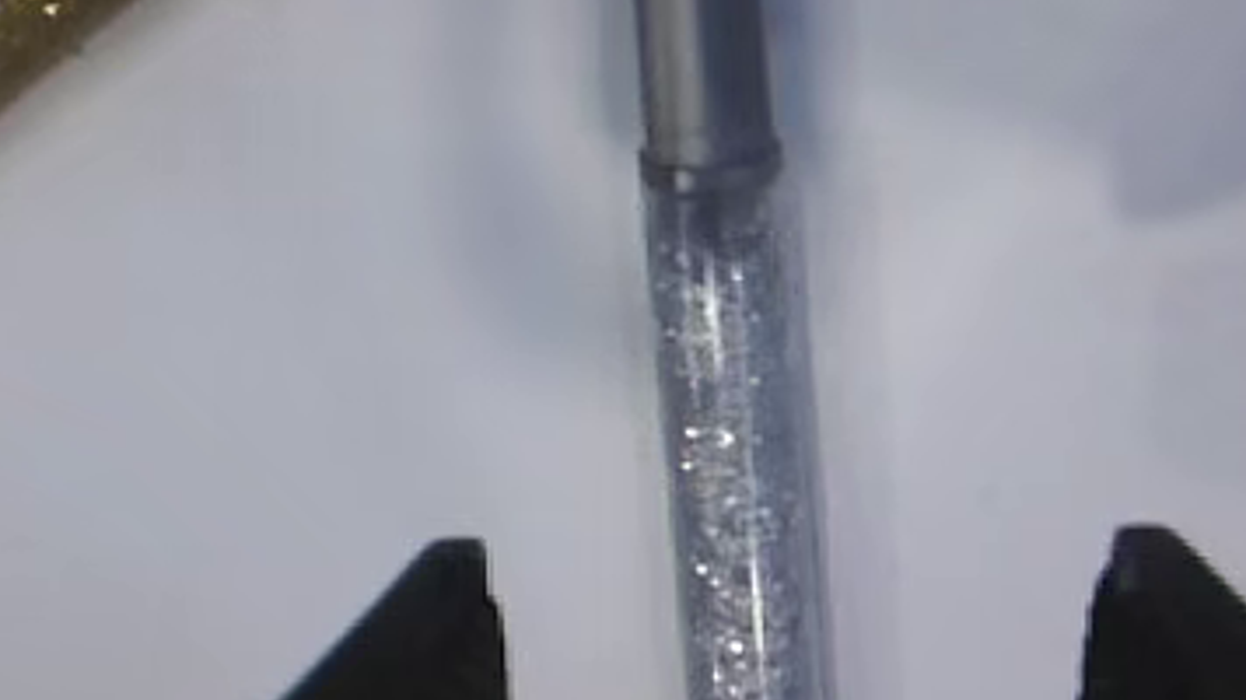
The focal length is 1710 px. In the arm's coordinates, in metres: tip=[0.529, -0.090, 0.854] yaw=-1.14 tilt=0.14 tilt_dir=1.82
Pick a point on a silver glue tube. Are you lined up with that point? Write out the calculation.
Silver glue tube: pixel (729, 530)
Spot straight below the gripper: (847, 251)
Gap right in the image ~ -0.011 m
Gap up in the image ~ -0.026 m
Image right, in the arm's axes = (cos(yaw), sin(yaw)) = (cos(-1.14), sin(-1.14)) = (0.418, -0.909)
Image up, in the arm's axes = (-sin(yaw), cos(yaw)) = (0.909, 0.418)
Move = gap right * image right + gap up * image up = -0.011 * (0.418, -0.909) + (-0.026) * (0.909, 0.418) = (-0.028, -0.001) m
Goal = tip + move = (0.529, -0.090) + (-0.028, -0.001) = (0.501, -0.091) m
Length of the move = sqrt((-0.028)**2 + (-0.001)**2) = 0.028 m
Lined up (within 0.02 m)? 0.028 >= 0.02, so no
